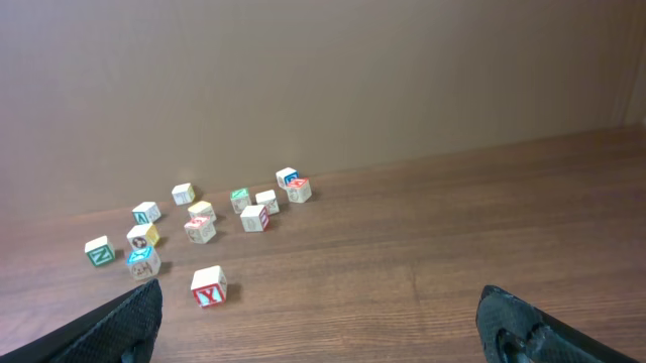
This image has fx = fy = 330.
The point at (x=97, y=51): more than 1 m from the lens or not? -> no
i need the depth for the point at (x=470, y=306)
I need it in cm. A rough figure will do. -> Depth: 31 cm.
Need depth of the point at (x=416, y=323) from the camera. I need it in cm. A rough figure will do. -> I'd estimate 30 cm.
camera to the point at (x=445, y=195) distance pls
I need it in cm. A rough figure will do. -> That's 49 cm.
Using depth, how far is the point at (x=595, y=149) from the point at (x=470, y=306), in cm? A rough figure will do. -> 41 cm or so.
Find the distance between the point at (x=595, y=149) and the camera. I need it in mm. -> 525 mm or so.
